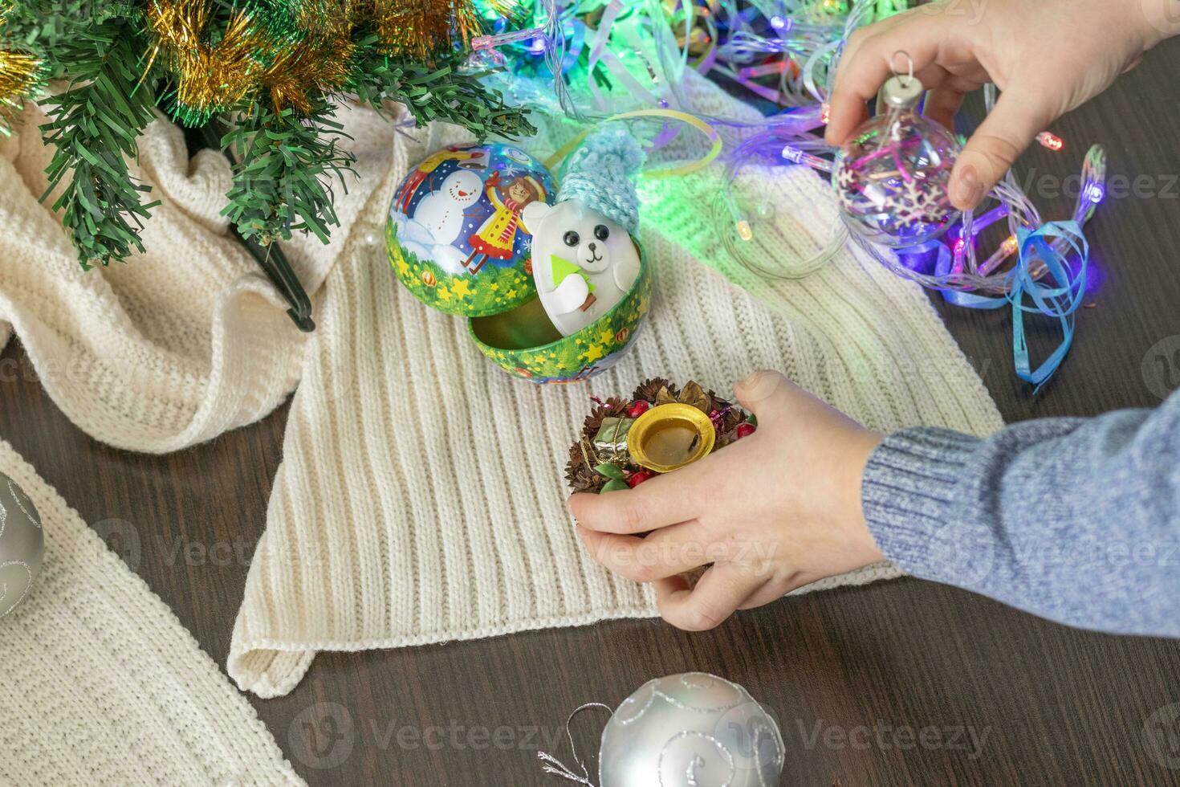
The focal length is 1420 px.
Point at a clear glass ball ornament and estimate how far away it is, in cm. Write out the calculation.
Position in the image: (897, 173)
Edges: (893, 246), (904, 77)
Span in pixels = √((904 - 893)² + (246 - 77)²) = 169 px
Real span ≈ 8.6 cm
Distance from the camera = focal length × real span / span in pixels = 1420 × 8.6 / 169 = 72.3 cm
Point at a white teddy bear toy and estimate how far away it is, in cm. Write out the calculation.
Position in the image: (587, 233)
Edges: (565, 334), (612, 128)
Span in pixels = √((612 - 565)² + (334 - 128)²) = 211 px
Real span ≈ 11.2 cm
Distance from the camera = focal length × real span / span in pixels = 1420 × 11.2 / 211 = 75.4 cm
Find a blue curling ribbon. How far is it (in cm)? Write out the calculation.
Position in the image: (1036, 291)
Edges: (1016, 375), (1056, 222)
Span in pixels = √((1056 - 1016)² + (375 - 222)²) = 158 px
Real span ≈ 9.1 cm
Distance from the camera = focal length × real span / span in pixels = 1420 × 9.1 / 158 = 81.8 cm
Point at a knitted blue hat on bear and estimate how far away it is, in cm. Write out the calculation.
Position in the image: (605, 176)
Edges: (596, 131), (632, 234)
Span in pixels = √((632 - 596)² + (234 - 131)²) = 109 px
Real span ≈ 5.9 cm
Distance from the camera = focal length × real span / span in pixels = 1420 × 5.9 / 109 = 76.9 cm
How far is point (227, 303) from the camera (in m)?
0.812
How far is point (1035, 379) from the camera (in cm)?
79.8
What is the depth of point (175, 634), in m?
0.777
